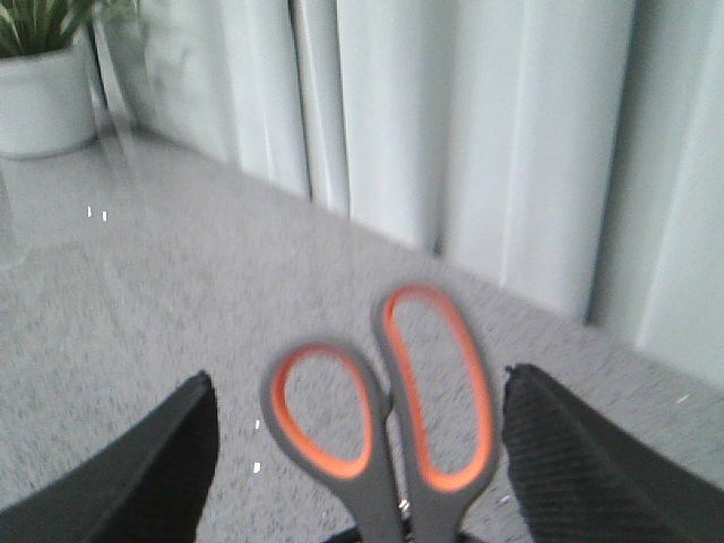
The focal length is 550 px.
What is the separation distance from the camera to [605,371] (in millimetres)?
388

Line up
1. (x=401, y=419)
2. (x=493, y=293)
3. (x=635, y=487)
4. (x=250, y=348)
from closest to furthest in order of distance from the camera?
(x=635, y=487), (x=401, y=419), (x=250, y=348), (x=493, y=293)

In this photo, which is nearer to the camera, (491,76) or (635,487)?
(635,487)

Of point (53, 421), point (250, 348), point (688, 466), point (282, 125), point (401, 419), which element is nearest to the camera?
point (401, 419)

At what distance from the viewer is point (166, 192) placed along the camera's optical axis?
0.687 metres

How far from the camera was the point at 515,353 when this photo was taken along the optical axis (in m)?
0.407

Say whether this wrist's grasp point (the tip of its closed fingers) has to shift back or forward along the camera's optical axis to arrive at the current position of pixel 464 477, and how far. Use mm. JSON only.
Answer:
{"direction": "forward", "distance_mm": 60}

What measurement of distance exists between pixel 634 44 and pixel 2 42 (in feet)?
2.531

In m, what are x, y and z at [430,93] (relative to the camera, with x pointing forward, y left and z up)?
(0.472, -0.054, 0.142)

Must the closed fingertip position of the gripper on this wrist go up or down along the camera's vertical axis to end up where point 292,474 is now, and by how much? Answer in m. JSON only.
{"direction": "down", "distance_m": 0.091}

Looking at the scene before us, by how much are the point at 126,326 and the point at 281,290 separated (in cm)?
12.7

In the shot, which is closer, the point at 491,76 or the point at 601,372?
the point at 601,372

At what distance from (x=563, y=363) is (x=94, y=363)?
33.8cm

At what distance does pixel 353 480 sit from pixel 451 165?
14.41 inches

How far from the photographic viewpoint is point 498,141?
1.438 feet

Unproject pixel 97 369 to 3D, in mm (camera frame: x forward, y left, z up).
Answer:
(401, 193, -79)

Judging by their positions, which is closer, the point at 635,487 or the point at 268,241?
the point at 635,487

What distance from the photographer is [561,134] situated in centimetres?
37.8

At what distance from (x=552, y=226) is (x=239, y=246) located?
305 millimetres

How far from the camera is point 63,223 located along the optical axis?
62.1 centimetres

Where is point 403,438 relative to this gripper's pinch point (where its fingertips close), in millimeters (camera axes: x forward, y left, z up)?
(72, -12, -29)

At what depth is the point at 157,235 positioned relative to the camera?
587 millimetres

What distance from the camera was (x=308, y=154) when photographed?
2.076ft

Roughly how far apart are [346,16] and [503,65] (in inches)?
6.05

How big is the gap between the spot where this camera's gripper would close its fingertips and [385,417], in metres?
0.067

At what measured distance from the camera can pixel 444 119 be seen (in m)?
0.485

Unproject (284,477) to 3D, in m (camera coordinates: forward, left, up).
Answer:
(0.316, 0.046, -0.124)
